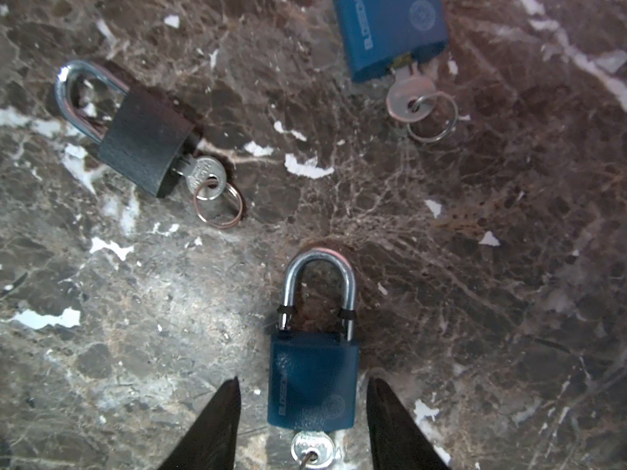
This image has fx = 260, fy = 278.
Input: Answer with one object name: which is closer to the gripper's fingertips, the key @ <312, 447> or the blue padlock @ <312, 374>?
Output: blue padlock
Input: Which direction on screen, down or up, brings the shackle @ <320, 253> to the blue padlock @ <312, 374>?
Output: down
